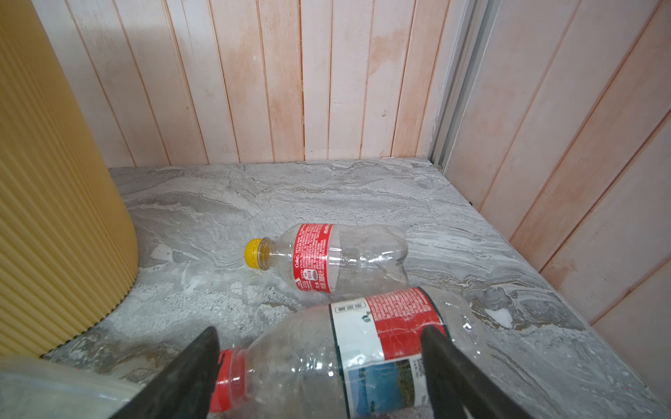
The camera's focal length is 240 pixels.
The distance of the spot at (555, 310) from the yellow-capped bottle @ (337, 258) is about 21.4 centimetres.
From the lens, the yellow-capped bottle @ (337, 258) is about 21.1 centimetres away.
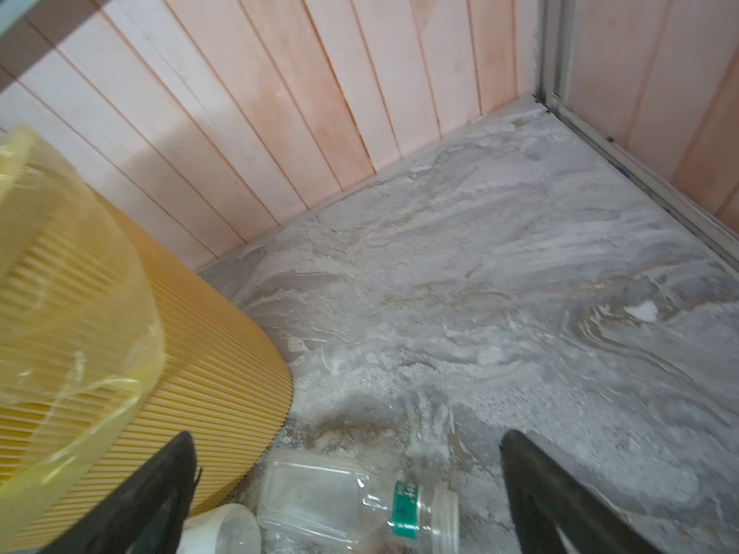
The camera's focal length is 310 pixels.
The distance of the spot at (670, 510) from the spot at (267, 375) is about 33.8 centimetres.
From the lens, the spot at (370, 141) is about 50.1 centimetres away.
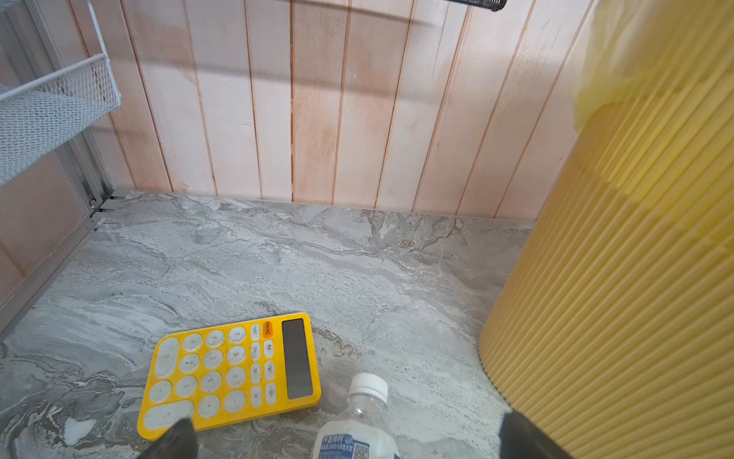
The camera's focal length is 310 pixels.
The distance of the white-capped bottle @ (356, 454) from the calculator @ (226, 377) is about 12.8 centimetres.
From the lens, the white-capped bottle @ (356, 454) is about 17.7 centimetres away.
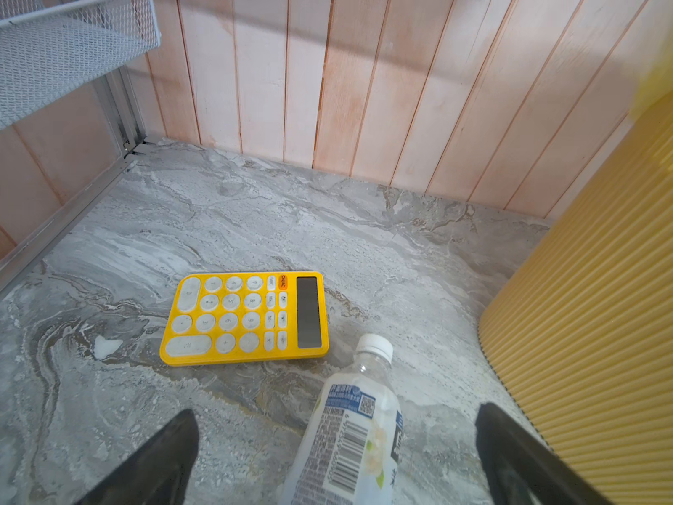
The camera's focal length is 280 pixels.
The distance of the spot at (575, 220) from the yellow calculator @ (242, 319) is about 26.8 centimetres.
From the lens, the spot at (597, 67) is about 35.3 centimetres away.
